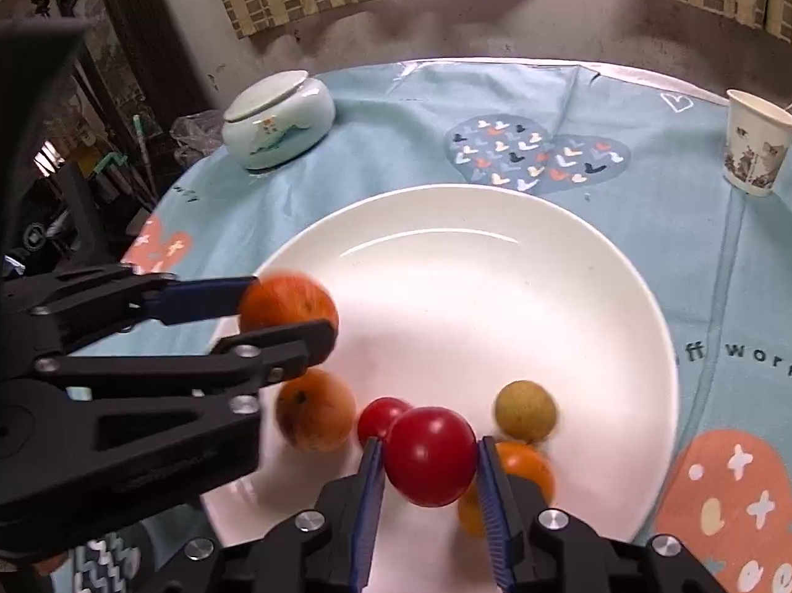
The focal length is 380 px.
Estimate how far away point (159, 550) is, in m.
0.18
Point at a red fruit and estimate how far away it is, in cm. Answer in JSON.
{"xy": [431, 464], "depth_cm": 10.9}
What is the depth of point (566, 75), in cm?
35.0
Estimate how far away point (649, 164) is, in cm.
25.9
